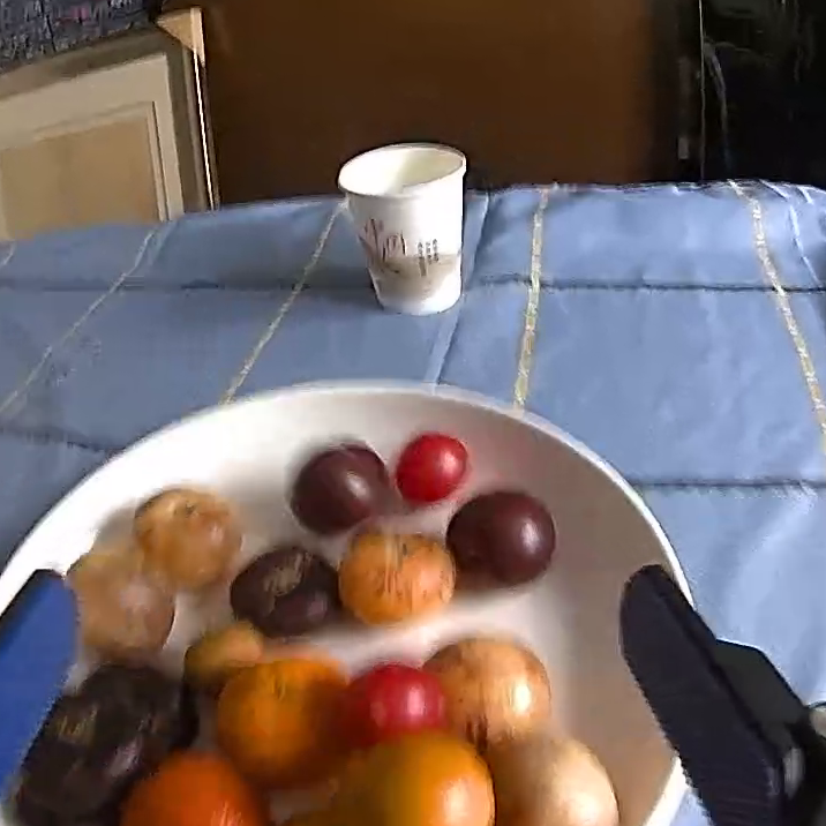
### Seen through the back of a slide of this image, which side holds the white plate located at x=625, y=517, left or right?
left

### If a short strip of tape had to go all the way around its width, which is it more likely to reach around, the cherry tomato located at x=432, y=467 or the paper cup located at x=406, y=225?
the cherry tomato

### Lit by the same flash from equal distance, which of the paper cup located at x=406, y=225 or the dark plum located at x=501, y=537 would block less of the light?
the dark plum

